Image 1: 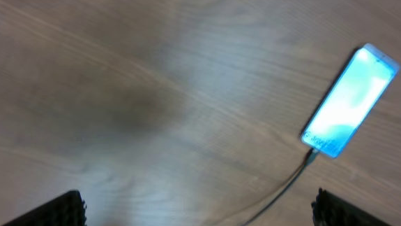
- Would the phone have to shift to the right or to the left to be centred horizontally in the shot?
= left
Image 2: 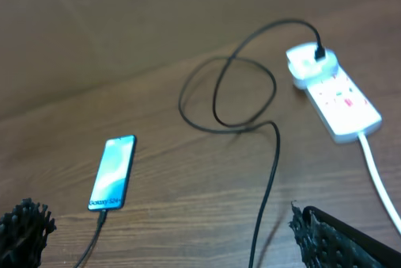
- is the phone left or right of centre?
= left
